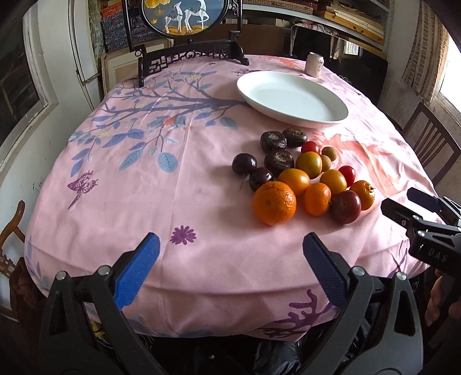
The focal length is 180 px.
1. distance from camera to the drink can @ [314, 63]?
47.5 cm
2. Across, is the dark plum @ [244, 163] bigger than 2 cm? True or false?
true
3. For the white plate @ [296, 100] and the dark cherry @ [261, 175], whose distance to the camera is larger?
the white plate
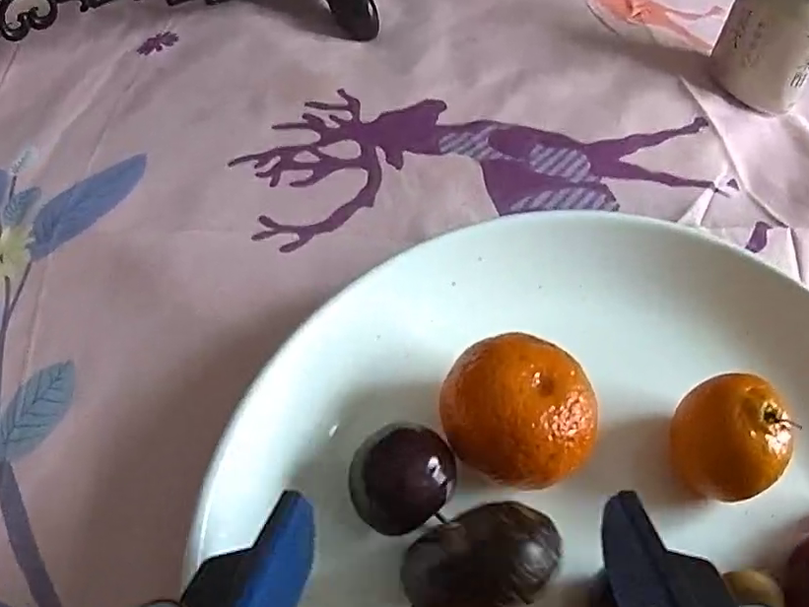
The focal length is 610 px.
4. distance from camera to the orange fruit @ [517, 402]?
15.7 cm
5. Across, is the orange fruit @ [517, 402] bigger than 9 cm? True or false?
false
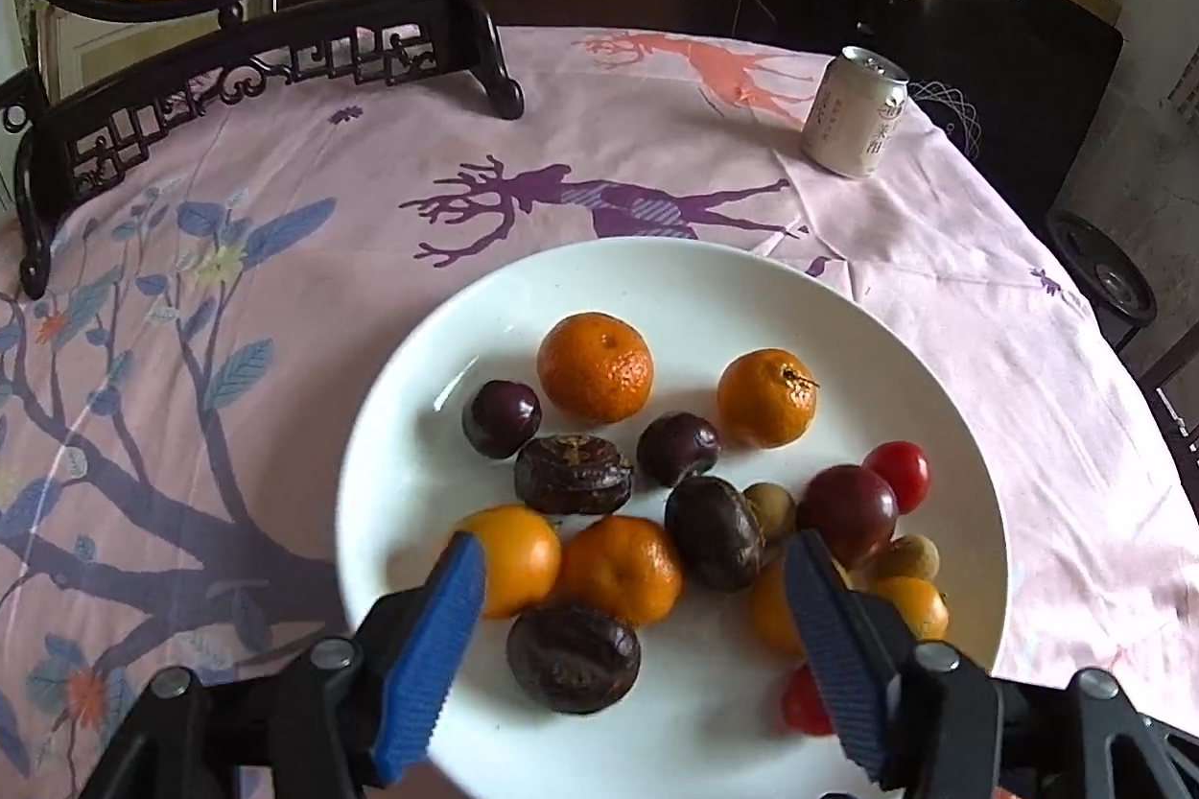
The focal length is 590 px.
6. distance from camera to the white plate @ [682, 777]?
16.3 cm
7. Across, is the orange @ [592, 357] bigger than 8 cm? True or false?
false
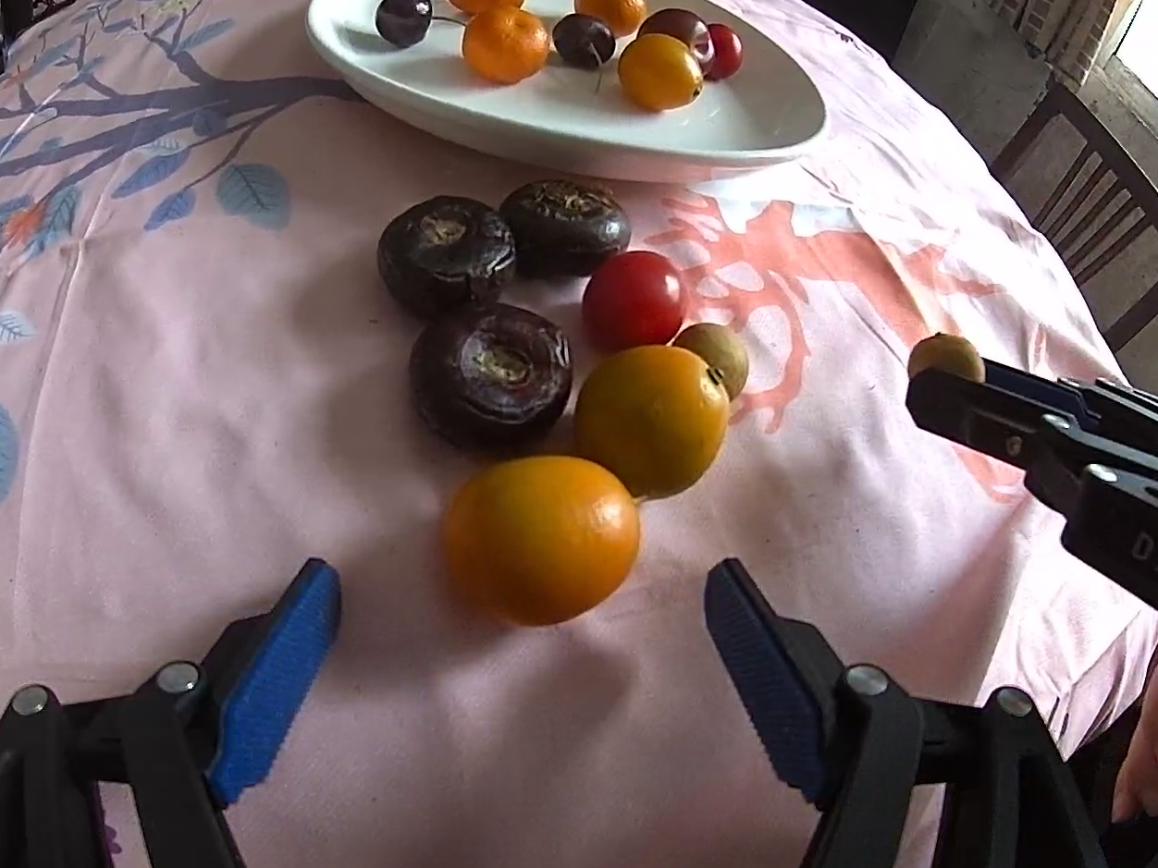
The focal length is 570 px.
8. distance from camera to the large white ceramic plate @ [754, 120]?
24.3 cm
